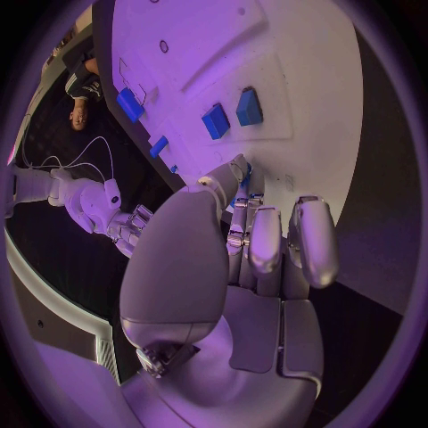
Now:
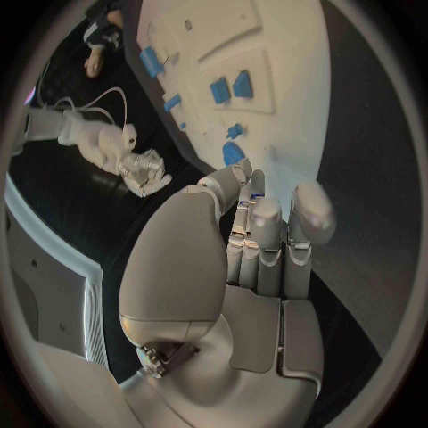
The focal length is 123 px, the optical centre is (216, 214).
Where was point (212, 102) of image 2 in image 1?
[207, 138]
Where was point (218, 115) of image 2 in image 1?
[215, 150]
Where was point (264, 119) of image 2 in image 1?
[278, 147]
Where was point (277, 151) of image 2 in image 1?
[296, 180]
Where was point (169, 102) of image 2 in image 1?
[156, 145]
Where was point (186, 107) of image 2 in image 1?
[175, 148]
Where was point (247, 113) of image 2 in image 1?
[253, 142]
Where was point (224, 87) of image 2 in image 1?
[221, 116]
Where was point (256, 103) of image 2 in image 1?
[267, 129]
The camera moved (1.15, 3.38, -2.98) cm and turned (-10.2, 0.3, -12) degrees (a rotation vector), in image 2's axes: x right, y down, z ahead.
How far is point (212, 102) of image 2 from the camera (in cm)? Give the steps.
Match in image 1: (207, 138)
Lens distortion: too large to triangulate
Depth by eye ≈ 15.8 cm
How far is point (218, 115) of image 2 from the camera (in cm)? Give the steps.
Match in image 1: (215, 150)
Lens distortion: too large to triangulate
Depth by eye ≈ 18.0 cm
